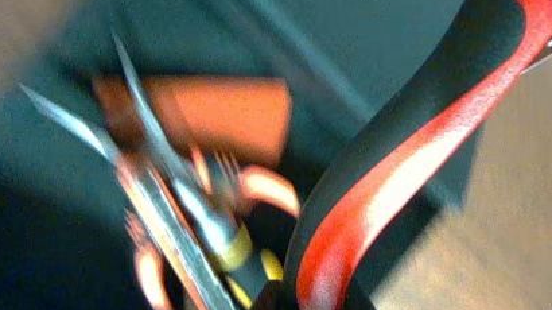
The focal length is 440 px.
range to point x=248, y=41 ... 241 millimetres
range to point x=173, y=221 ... 234 millimetres
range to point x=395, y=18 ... 213 millimetres
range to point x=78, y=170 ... 238 millimetres
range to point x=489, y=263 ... 390 millimetres
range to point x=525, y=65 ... 58 millimetres
